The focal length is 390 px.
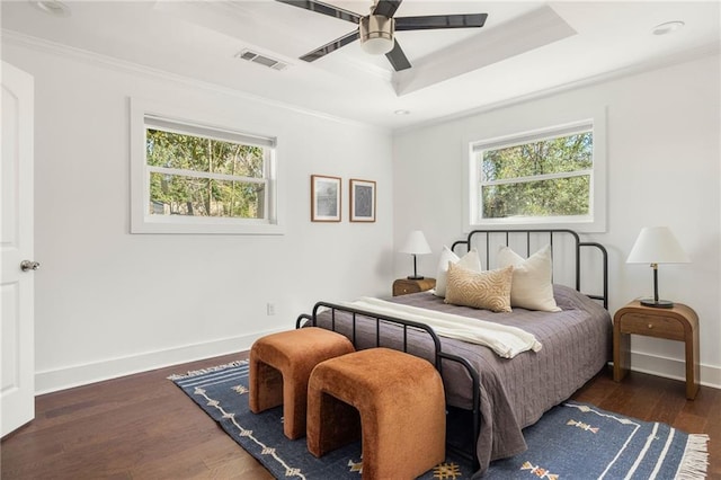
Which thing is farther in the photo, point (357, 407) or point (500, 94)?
point (500, 94)

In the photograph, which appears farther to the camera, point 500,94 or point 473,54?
point 500,94

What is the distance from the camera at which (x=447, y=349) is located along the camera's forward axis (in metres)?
2.01

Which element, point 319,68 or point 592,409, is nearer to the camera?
point 592,409

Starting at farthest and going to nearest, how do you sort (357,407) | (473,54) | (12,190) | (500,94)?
(500,94) > (473,54) > (12,190) > (357,407)

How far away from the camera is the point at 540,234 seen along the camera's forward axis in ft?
12.4

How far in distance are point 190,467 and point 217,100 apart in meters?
2.99

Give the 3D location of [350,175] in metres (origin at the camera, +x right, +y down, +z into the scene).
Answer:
(-0.11, -0.78, 4.72)

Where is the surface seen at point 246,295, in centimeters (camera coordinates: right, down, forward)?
(-111, 54, 383)

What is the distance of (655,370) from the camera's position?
308 cm

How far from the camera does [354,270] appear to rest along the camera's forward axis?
478 cm

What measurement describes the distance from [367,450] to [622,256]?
109 inches

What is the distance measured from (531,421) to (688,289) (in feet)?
6.07

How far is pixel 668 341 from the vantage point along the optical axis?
9.87ft

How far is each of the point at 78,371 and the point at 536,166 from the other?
431 centimetres

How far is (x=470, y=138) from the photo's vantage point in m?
4.32

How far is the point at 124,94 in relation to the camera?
3127mm

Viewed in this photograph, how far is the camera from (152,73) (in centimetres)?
323

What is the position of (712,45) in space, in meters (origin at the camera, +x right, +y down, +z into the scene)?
(2.49, -1.37, 2.79)

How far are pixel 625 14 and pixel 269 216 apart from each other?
3.28m

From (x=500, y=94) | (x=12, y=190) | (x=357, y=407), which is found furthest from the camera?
(x=500, y=94)

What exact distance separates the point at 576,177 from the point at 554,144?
1.28 feet

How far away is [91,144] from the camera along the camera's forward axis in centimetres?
298
